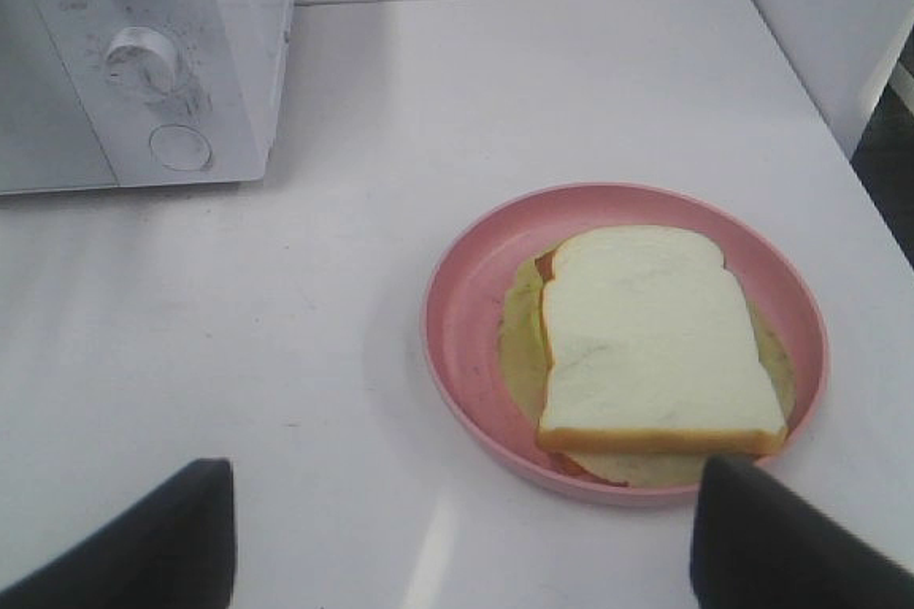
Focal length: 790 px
Input: Which direction along each gripper axis, and how far, to get the fingertips on the white microwave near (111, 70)?
Output: 18.2 cm left / 3.9 cm up / 34.6 cm forward
Input: Is the gap between the fingertips and the pink plate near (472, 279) smaller than 80 cm? Answer yes or no.
Output: Yes
